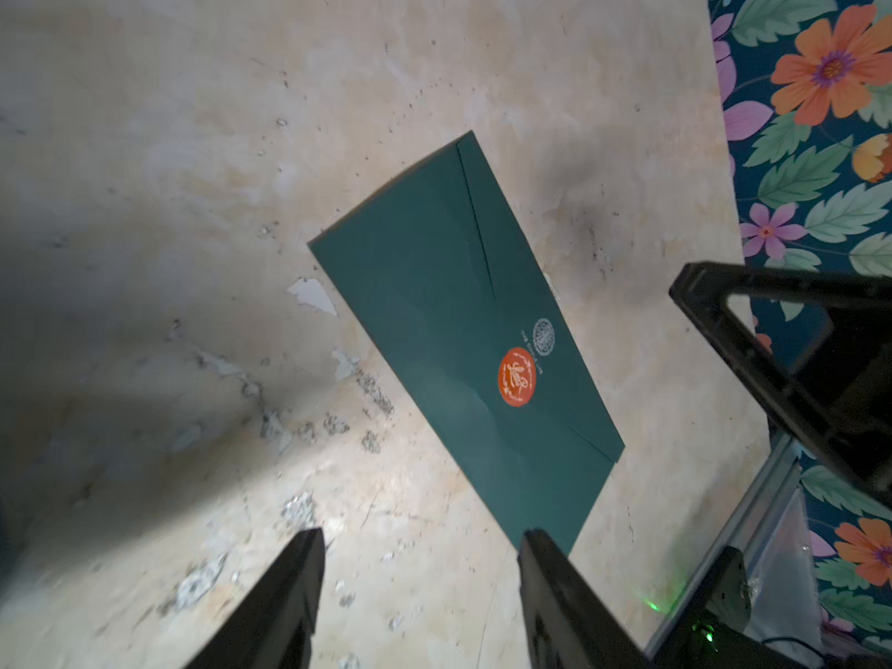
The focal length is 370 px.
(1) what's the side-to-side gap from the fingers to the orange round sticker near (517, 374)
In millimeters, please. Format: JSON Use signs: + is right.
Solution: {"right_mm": 50}
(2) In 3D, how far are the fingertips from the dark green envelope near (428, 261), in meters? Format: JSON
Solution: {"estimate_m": 0.120}
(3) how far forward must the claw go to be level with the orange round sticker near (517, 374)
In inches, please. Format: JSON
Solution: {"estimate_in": 4.6}
